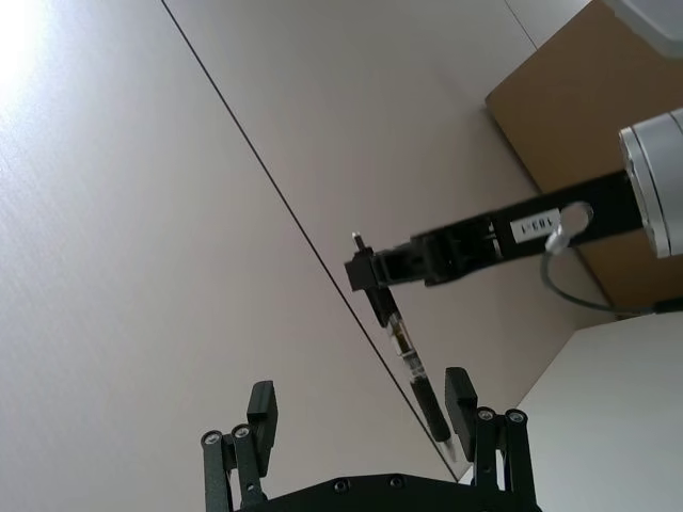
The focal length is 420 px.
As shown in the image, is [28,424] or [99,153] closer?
[28,424]

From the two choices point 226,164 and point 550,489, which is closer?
point 550,489

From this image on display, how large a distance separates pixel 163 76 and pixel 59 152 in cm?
18.2

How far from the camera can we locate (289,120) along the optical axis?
66.5cm

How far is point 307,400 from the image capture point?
52.2cm

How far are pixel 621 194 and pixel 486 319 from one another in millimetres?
573

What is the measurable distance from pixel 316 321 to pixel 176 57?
43.4 centimetres

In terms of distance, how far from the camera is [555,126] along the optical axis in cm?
82.5

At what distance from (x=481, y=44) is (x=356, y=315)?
0.804m

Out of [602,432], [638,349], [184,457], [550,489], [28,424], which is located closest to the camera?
[28,424]

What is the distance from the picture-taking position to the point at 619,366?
2.058 feet

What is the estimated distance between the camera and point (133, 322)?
46.4 centimetres

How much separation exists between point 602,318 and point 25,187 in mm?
998

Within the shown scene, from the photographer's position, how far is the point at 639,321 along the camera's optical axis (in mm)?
728

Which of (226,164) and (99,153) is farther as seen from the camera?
(226,164)

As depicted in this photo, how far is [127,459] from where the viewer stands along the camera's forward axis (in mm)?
416

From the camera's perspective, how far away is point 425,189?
75.6 centimetres

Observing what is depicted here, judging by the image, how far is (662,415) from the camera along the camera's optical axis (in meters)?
0.486

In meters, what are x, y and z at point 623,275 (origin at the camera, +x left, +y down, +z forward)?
(-0.560, 0.052, 0.832)

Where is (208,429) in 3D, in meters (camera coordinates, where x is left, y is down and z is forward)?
(0.148, 0.197, 0.459)

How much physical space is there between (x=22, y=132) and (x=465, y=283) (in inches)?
25.82

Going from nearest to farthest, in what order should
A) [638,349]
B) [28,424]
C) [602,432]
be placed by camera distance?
[28,424], [602,432], [638,349]

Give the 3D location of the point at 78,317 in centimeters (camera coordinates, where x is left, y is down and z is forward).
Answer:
(28.0, 7.2, 44.1)
